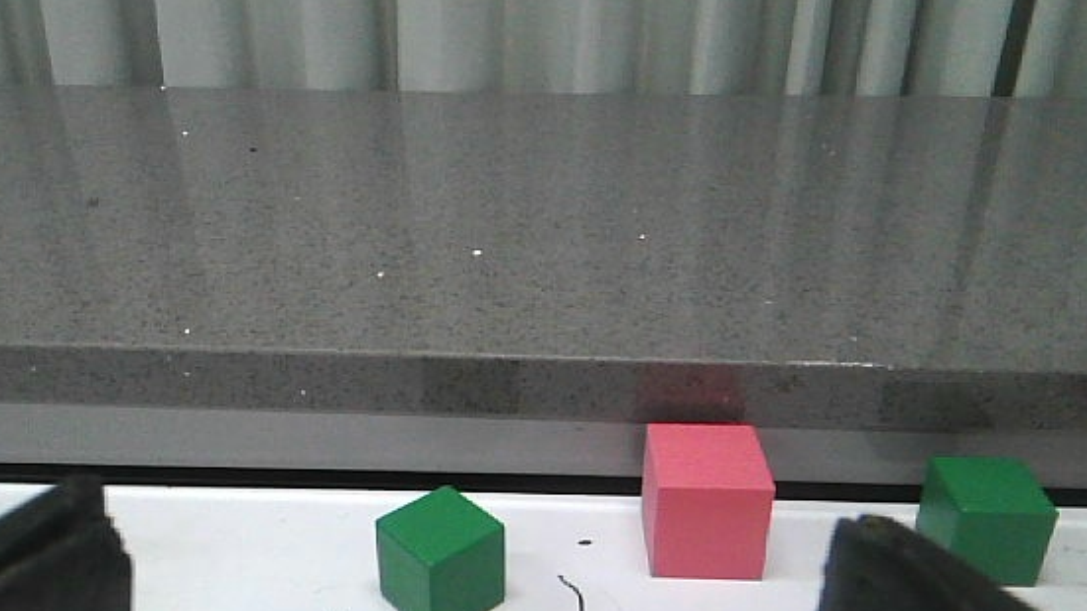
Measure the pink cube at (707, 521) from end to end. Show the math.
Real span ≈ 8.2 cm
Endpoints: (707, 424), (707, 578)
Span in the image = 578 - 424 = 154 px
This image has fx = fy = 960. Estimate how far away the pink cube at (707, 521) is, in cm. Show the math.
Distance = focal length × real span / span in the image = 960 × 8.2 / 154 = 51.1 cm
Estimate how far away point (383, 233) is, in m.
0.71
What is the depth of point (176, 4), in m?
1.08
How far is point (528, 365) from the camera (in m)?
0.55
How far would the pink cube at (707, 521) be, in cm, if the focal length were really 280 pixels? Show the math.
Distance = focal length × real span / span in the image = 280 × 8.2 / 154 = 14.9 cm
